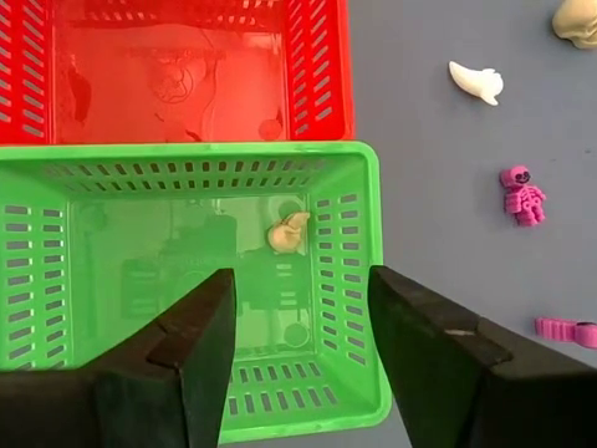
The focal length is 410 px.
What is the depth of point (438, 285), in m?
0.23
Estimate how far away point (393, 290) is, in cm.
8.8
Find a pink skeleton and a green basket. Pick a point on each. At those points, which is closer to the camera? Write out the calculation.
Pink skeleton: pixel (525, 198), depth ≈ 22.6 cm
Green basket: pixel (110, 223), depth ≈ 20.3 cm
Comparison: 20.3 < 22.6
Closer to the camera: green basket
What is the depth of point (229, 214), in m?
0.21
